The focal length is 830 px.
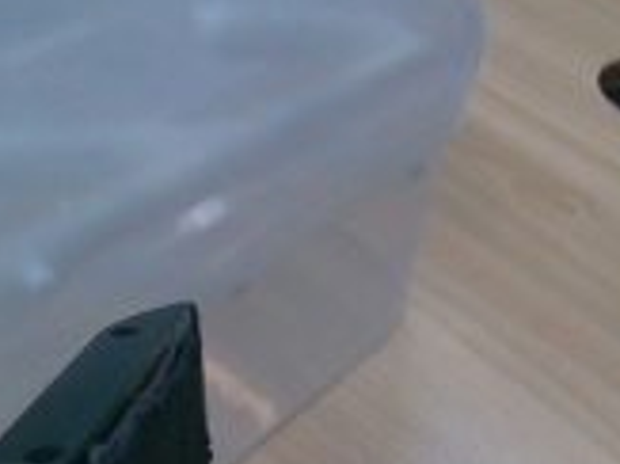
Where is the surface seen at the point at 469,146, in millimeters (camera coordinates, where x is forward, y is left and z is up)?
(345, -68, 36)

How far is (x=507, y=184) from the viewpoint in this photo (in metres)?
0.331

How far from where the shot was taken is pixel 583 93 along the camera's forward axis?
0.375 metres

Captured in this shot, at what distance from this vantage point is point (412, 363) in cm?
27.1

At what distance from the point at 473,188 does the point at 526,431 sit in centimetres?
11.0

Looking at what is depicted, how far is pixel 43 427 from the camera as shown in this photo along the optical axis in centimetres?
7.2

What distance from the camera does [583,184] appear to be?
0.333 metres

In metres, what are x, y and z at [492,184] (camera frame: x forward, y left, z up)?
(0.331, -0.074, 0.019)

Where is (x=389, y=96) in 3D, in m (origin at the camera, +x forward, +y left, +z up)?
(0.192, -0.019, 0.031)

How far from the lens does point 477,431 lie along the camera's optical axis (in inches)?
10.03

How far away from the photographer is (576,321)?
285mm

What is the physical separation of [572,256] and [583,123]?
81 mm

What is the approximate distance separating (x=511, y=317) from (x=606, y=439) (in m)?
0.054

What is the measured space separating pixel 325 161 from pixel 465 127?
18.2 cm

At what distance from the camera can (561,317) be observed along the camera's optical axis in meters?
0.286

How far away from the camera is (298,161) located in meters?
0.181
